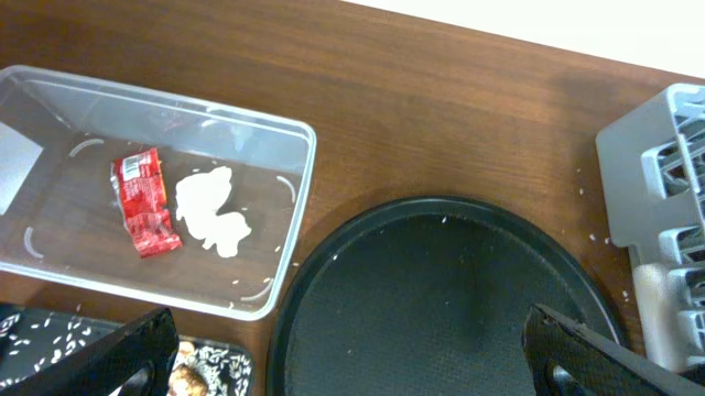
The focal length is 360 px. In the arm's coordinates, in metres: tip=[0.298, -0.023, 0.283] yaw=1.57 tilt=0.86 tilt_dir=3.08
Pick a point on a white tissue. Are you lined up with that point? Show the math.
White tissue: pixel (213, 211)
Spot straight below the gripper: (330, 342)
Error right in the picture ≈ -0.130 m
Error up in the picture ≈ 0.128 m
Picture right, in the arm's axes = (cos(yaw), sin(yaw)) = (cos(1.57), sin(1.57)) = (0.001, 1.000)
Picture up, in the arm's axes = (-sin(yaw), cos(yaw)) = (-1.000, 0.001)
Move = error right · picture right + error up · picture up = -0.130 · (0.001, 1.000) + 0.128 · (-1.000, 0.001) = (-0.128, -0.130) m
Goal = tip + move = (0.298, -0.023) + (-0.128, -0.130) = (0.170, -0.153) m
Distance to move = √((-0.128)² + (-0.130)²) = 0.182 m
Lined up (within 0.02 m)? 0.182 ≥ 0.02, so no
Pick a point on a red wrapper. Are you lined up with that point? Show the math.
Red wrapper: pixel (144, 204)
Spot straight below the gripper: (330, 342)
Error right in the picture ≈ -0.206 m
Error up in the picture ≈ 0.136 m
Picture right, in the arm's axes = (cos(yaw), sin(yaw)) = (cos(1.57), sin(1.57)) = (0.001, 1.000)
Picture up, in the arm's axes = (-sin(yaw), cos(yaw)) = (-1.000, 0.001)
Move = error right · picture right + error up · picture up = -0.206 · (0.001, 1.000) + 0.136 · (-1.000, 0.001) = (-0.136, -0.206) m
Goal = tip + move = (0.298, -0.023) + (-0.136, -0.206) = (0.162, -0.229) m
Distance to move = √((-0.136)² + (-0.206)²) = 0.247 m
Lined up (within 0.02 m)? 0.247 ≥ 0.02, so no
